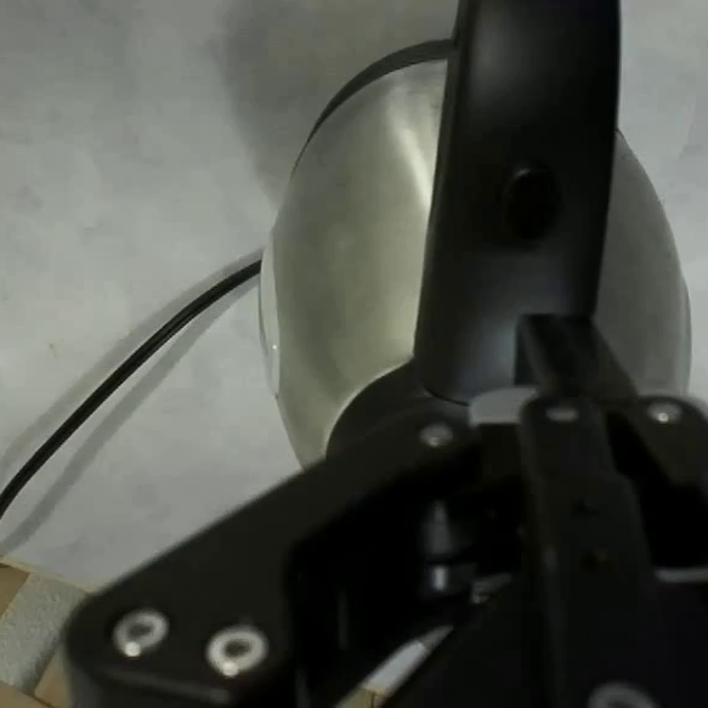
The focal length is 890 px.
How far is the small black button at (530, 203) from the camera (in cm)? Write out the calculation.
Real span ≈ 1.6 cm
Edges: (527, 168), (535, 239)
Apparent span = sqrt((535 - 527)^2 + (239 - 168)^2) = 71 px
Depth = focal length * real span / apparent span = 890 * 1.6 / 71 = 20.1 cm
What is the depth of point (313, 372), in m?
0.251
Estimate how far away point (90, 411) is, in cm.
49.2
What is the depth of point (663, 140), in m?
0.421
